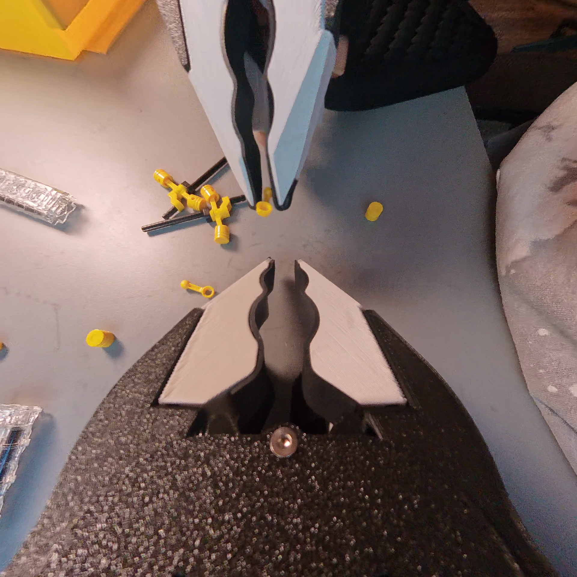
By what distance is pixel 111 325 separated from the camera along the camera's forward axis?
151mm

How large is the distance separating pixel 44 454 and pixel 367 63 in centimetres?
34.3

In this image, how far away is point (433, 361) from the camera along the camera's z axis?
0.146m

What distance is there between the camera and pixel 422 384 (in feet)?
0.225

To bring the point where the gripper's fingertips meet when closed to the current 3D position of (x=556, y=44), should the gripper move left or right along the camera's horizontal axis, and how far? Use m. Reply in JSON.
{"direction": "right", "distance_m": 1.264}

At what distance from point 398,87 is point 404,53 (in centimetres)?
2.9

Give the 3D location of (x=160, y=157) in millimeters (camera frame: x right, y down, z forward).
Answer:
(-102, -105, 193)

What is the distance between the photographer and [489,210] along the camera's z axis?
17.9cm

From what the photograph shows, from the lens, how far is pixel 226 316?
0.093m

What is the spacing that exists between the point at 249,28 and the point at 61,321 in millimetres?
192

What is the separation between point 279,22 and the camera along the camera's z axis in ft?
0.300

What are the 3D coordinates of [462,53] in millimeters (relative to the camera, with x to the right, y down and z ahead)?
(147, -199, 205)

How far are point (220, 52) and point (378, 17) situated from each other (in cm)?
21.5

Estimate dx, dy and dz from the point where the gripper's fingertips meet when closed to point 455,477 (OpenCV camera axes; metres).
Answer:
(0.035, 0.054, -0.102)

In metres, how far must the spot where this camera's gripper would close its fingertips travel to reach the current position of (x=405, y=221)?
0.095

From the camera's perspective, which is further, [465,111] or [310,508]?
[465,111]

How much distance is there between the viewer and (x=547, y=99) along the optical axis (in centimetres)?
26.6

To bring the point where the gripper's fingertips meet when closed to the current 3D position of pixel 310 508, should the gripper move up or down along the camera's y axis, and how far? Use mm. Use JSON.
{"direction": "down", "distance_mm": 54}

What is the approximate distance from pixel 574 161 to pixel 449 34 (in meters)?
0.159

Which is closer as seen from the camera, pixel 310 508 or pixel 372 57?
pixel 310 508

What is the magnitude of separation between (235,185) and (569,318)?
21.2cm

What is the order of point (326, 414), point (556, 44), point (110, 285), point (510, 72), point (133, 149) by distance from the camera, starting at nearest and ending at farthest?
point (326, 414), point (110, 285), point (133, 149), point (510, 72), point (556, 44)

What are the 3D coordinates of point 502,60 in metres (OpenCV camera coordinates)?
(0.248, -0.264, 0.280)

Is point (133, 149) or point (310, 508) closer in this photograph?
point (310, 508)

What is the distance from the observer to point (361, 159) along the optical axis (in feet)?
0.636

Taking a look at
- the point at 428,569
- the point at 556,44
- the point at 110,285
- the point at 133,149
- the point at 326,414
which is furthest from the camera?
the point at 556,44

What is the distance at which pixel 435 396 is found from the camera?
65 millimetres
